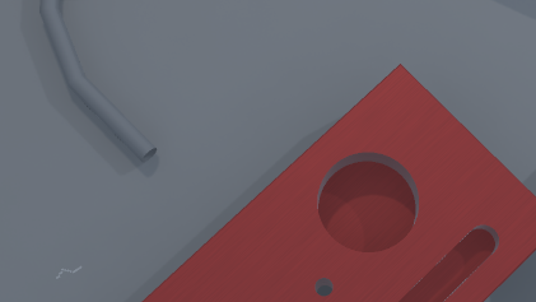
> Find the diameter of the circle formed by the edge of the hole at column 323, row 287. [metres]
~0.005m
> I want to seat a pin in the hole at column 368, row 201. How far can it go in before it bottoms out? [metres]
~0.012m
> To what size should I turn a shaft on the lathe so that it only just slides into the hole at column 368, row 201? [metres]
~0.030m
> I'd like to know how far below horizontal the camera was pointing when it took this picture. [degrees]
~75 degrees
